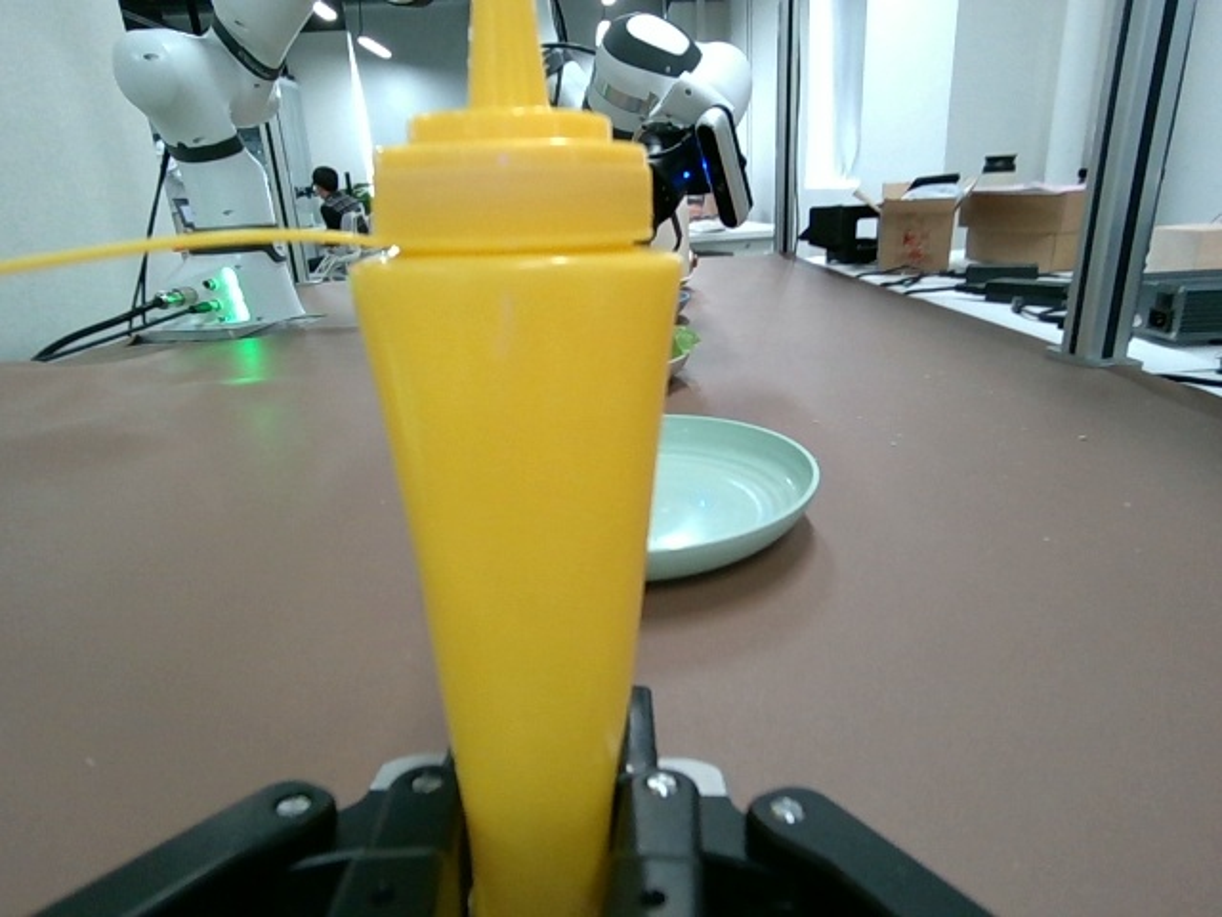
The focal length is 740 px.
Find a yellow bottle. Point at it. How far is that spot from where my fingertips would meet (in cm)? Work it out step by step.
Where the fingertips would meet: pixel (566, 731), depth ≈ 16.4 cm
Yellow bottle: pixel (520, 314), depth ≈ 7.4 cm
Ahead = object depth − fingertip depth = 7.4 − 16.4 = -9.0 cm
Right of the fingertips ≈ 0.1 cm
Down from the fingertips ≈ -7.4 cm
Total distance = √(ahead² + right² + down²) = √((-9.0)² + 0.1² + (-7.4)²) = 11.7 cm
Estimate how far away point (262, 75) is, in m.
1.027
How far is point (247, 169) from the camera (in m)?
1.066
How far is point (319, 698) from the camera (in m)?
0.266
